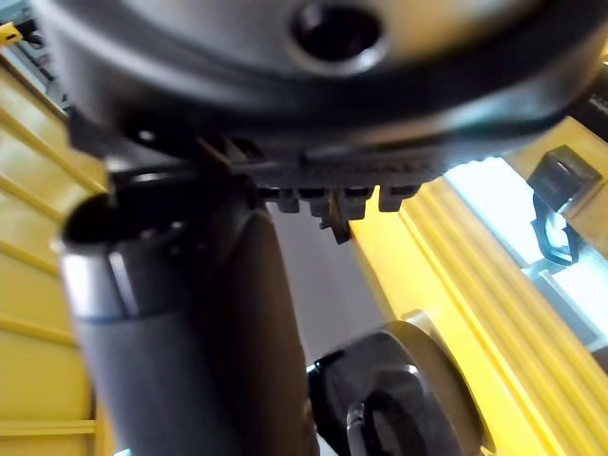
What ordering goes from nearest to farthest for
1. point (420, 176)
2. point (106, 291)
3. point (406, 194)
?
point (106, 291), point (420, 176), point (406, 194)

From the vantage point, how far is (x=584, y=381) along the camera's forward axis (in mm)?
143

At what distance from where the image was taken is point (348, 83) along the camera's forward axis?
5.1cm

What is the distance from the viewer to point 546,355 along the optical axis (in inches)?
6.00

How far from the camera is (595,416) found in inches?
5.31

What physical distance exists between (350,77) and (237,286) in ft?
0.14

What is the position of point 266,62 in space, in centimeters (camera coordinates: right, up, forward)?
(-0.7, 2.8, 4.8)

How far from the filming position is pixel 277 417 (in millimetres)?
69

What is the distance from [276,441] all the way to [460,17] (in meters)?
0.09

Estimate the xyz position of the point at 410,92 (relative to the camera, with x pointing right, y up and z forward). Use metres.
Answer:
(0.018, 0.025, 0.052)

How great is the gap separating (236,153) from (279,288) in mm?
33

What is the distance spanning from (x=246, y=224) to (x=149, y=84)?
2.9 cm

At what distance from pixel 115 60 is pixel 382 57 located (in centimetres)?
4.5

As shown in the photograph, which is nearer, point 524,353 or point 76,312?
point 76,312

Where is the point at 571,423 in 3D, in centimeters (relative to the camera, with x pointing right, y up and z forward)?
(12.9, -9.4, 13.7)

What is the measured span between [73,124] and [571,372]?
0.739 ft

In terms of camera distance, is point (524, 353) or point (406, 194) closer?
point (406, 194)

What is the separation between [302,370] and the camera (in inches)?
3.20

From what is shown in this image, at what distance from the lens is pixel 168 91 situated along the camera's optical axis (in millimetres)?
49

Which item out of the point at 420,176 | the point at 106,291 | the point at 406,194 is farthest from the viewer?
the point at 406,194

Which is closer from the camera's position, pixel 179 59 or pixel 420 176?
pixel 179 59

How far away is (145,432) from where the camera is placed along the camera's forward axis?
54 millimetres

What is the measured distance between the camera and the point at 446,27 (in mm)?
46
